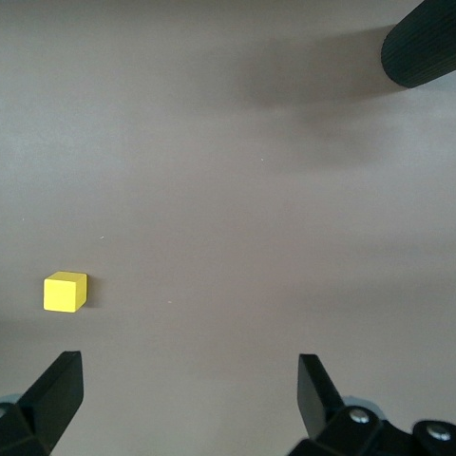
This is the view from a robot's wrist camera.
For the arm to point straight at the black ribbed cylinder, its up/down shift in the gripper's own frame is 23.4 cm up.
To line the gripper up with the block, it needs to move 21.6 cm left.
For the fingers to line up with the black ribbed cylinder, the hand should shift 26.0 cm right.
